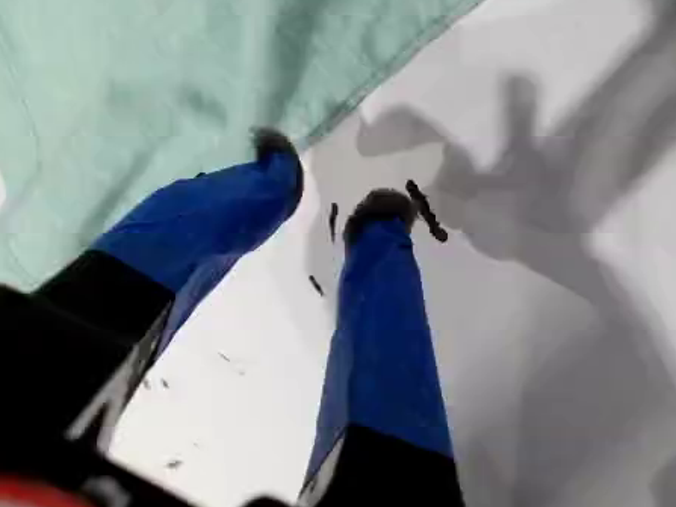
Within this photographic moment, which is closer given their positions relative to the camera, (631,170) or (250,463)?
(631,170)

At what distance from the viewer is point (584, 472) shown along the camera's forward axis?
16.9 cm

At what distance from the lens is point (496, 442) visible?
18.2cm

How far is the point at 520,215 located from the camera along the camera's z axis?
16.8cm

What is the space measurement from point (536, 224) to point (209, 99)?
0.312ft

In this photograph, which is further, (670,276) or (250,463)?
(250,463)

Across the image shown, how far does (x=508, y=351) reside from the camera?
176 millimetres

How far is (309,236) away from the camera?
0.677 ft

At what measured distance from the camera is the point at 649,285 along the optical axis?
0.15 m

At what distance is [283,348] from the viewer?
0.720 feet

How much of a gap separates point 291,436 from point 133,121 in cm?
10.4

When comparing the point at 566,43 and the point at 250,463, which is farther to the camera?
the point at 250,463

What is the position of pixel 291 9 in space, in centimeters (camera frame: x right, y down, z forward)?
(-1.1, -6.0, 18.5)

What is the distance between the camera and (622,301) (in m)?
0.16

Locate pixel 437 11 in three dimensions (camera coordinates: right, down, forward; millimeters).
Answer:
(23, -55, 171)

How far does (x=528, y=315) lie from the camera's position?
171 mm

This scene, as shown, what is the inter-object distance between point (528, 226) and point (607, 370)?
0.119ft

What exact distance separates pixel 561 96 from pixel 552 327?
5.1cm

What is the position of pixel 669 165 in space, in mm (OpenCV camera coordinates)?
(66, -17, 147)

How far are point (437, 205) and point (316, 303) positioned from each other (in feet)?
0.16

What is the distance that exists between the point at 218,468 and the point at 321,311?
0.08 m
